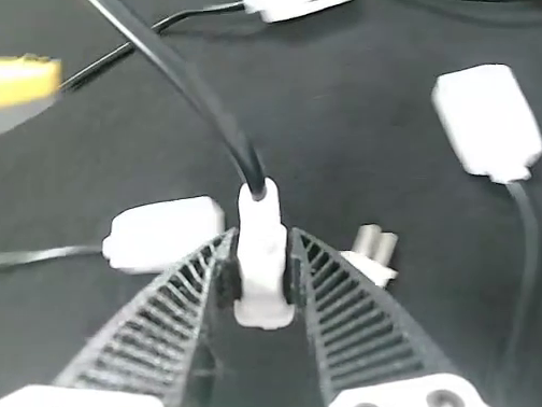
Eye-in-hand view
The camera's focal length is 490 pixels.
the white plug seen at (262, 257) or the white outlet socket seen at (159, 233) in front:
the white plug
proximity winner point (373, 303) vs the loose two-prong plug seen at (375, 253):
point (373, 303)
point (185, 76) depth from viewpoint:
10.1 centimeters
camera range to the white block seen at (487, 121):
22.4 centimeters
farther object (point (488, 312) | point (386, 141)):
point (386, 141)
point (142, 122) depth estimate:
27.5 centimeters
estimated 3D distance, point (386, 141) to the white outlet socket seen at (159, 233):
12.1 centimeters
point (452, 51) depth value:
25.6 centimeters
